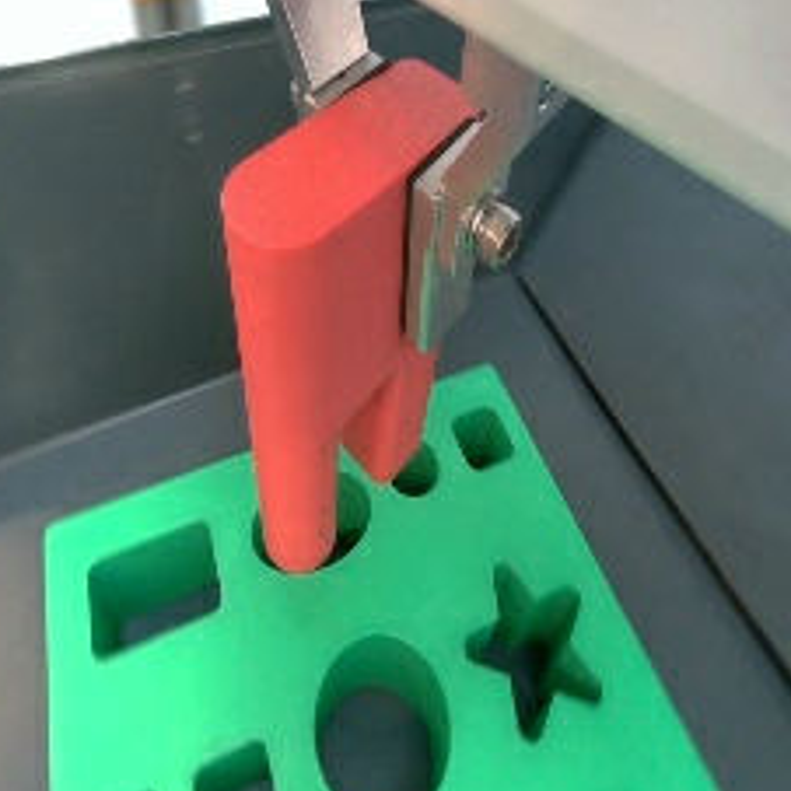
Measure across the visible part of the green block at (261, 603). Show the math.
True size ≈ 24.4 cm
Edges: (47, 603), (617, 603)
Size in pixels = 617 − 47 = 570 px
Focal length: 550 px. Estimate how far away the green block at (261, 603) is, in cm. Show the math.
Depth = focal length × true size ÷ size in pixels = 550 × 24.4 ÷ 570 = 23.5 cm
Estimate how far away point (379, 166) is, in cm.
11.2
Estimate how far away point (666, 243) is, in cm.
34.0
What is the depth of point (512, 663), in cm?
27.2
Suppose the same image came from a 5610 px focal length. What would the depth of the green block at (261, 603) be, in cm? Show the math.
Depth = focal length × true size ÷ size in pixels = 5610 × 24.4 ÷ 570 = 240.1 cm
